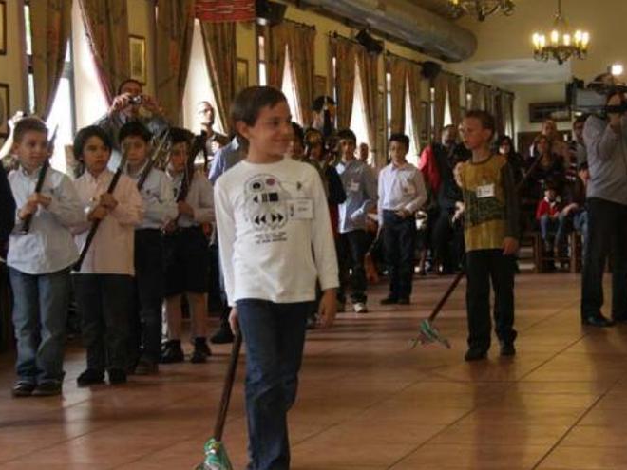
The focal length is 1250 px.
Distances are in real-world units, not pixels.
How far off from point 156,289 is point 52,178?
0.97 m

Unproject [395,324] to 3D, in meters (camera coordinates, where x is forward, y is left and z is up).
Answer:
(9.18, -0.60, -0.66)

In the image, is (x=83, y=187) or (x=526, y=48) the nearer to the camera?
(x=83, y=187)

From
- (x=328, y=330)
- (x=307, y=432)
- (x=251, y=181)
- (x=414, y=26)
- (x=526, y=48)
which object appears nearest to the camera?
(x=251, y=181)

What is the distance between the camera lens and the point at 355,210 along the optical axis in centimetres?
1074

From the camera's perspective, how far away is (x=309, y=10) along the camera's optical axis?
55.5ft

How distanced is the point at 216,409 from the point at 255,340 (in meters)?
1.72

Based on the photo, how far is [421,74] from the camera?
73.4ft

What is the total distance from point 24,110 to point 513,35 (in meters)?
13.3

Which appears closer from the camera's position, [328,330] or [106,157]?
[106,157]

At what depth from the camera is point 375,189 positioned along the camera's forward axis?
11122 mm

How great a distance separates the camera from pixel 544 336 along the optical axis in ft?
26.1

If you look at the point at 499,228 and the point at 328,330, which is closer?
the point at 499,228

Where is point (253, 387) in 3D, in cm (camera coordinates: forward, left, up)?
(401, 19, -49)

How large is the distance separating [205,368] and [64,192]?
141cm

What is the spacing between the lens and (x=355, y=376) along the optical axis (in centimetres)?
655

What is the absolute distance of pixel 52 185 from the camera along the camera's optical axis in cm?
629

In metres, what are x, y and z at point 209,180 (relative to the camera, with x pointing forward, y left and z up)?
(7.75, 0.64, 0.33)

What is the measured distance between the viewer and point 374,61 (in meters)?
19.7

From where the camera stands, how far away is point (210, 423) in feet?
17.4

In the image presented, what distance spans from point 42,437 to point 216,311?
18.4ft

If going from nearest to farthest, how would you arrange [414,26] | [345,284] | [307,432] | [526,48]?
[307,432] < [345,284] < [414,26] < [526,48]

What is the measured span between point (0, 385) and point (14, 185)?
3.73 feet
